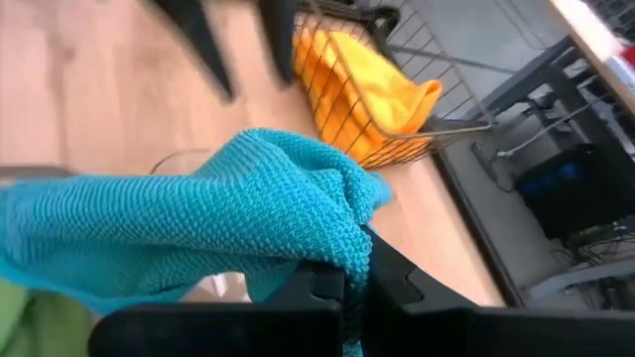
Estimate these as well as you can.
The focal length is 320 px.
Input: How far from the camera would you say the spot at pixel column 176, row 273 is, in cm?
Output: 9.8 cm
Input: depth from camera for the spot at pixel column 61, row 30
Use cm.
Output: 34.6 cm
Input: In terms of distance from the camera, by what margin does the spot at pixel column 556, row 186 exceed the spot at pixel column 171, row 184, in cm?
Output: 206.6 cm
Input: Estimate the camera's range to the spot at pixel column 567, row 234. Use cm.
Output: 211.8 cm
Input: Tell me the distance from the viewpoint to the spot at pixel column 216, row 104. Use cm.
Output: 39.5 cm
Input: Need depth of the spot at pixel column 240, row 297 from the camera. Use cm.
Output: 29.9 cm
Input: What's the as-the-crow-flies distance from the spot at pixel column 61, row 30 to the spot at pixel column 556, row 186, in cm?
Output: 261.6 cm
